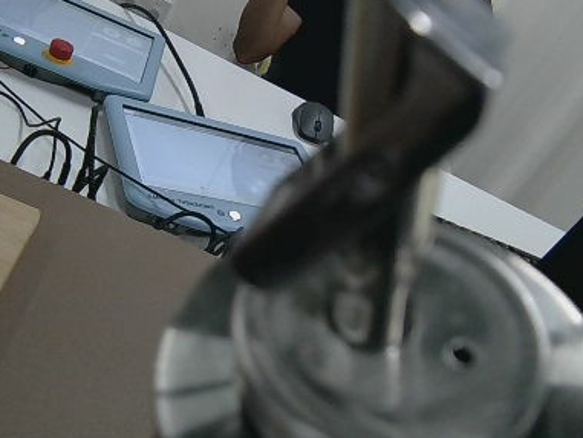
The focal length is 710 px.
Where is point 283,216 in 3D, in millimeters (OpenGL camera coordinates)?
(-1, 0, -122)

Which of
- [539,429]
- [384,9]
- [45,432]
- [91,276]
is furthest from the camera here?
[91,276]

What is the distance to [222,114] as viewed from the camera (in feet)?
3.44

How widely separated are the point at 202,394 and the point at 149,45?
953mm

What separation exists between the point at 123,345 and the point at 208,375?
0.35m

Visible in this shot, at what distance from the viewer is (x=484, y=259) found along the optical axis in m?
0.16

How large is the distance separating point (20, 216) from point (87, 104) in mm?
419

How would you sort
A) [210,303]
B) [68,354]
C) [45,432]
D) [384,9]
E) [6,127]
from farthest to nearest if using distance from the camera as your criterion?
[6,127], [68,354], [45,432], [210,303], [384,9]

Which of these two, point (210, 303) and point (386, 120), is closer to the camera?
point (386, 120)

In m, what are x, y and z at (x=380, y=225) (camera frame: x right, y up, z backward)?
(0.015, -0.001, -0.124)

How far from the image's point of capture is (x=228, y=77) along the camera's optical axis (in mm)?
1166

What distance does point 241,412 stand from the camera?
137mm

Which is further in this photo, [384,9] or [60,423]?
[60,423]

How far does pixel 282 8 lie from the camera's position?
145.9cm

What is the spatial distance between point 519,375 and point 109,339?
0.38m

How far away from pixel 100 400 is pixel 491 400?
1.126ft

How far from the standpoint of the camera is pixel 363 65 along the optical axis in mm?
113

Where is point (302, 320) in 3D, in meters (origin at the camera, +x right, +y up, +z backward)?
(0.002, -0.020, -0.142)

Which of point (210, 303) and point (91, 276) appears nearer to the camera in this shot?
point (210, 303)

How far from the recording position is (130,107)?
2.843ft

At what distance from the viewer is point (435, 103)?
0.346 ft

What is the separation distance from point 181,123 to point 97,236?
0.38 metres

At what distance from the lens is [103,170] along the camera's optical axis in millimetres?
659
